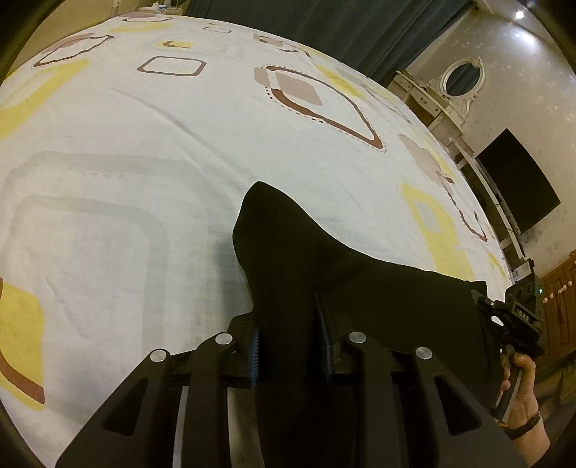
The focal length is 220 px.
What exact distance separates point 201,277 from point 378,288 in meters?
0.12

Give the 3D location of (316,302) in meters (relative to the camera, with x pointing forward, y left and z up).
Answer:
(0.102, -0.012, -0.029)

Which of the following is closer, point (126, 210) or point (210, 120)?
point (126, 210)

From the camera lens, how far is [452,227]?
13.49 inches

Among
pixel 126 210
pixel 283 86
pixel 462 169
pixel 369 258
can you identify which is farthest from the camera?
pixel 462 169

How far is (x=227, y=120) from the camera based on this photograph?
198 mm

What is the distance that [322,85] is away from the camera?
41.5 cm

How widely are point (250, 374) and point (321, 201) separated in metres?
0.16

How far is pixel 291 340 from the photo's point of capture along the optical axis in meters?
0.09

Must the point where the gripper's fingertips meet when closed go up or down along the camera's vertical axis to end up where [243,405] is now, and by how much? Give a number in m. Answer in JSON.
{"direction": "down", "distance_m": 0.050}

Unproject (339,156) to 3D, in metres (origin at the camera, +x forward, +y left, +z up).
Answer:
(0.254, -0.061, 0.104)

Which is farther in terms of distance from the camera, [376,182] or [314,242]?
[376,182]

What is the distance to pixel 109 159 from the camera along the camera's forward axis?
0.12 metres

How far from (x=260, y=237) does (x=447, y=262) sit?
0.29 metres

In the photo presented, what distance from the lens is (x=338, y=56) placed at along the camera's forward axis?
1837mm

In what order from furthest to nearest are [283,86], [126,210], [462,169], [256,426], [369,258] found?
[462,169], [283,86], [369,258], [126,210], [256,426]

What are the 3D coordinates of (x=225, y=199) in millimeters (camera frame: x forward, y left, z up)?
(150, 45, 29)

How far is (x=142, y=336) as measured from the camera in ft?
0.28

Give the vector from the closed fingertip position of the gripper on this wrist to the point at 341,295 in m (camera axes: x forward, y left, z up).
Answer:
(0.004, -0.033, 0.000)

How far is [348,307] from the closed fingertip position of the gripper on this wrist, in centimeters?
3.9

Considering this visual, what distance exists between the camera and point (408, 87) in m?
1.80

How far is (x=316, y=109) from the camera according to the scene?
0.31 meters

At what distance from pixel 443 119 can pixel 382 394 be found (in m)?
2.40

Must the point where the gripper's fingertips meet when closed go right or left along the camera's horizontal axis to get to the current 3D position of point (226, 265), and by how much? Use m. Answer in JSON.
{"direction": "left", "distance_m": 0.037}

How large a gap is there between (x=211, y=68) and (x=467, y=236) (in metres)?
0.60

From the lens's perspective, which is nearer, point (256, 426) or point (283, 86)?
point (256, 426)

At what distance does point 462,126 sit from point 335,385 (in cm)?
265.9
